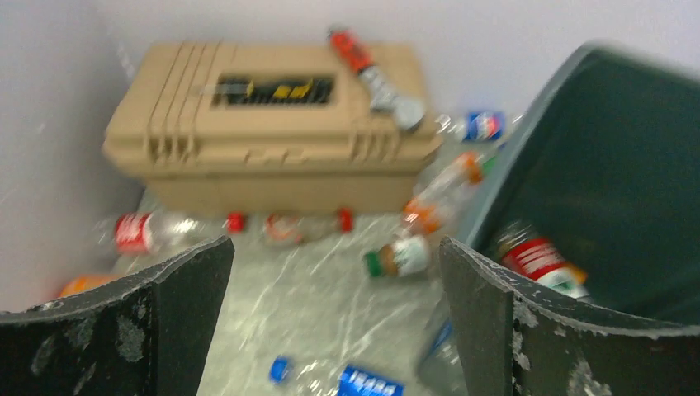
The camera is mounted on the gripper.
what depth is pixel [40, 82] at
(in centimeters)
45.6 centimeters
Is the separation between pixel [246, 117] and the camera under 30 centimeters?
no
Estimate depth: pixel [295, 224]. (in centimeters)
55.2 centimeters
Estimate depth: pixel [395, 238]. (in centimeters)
60.5 centimeters
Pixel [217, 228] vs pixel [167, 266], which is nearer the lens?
pixel [167, 266]
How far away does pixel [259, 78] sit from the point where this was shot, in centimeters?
51.2 centimeters
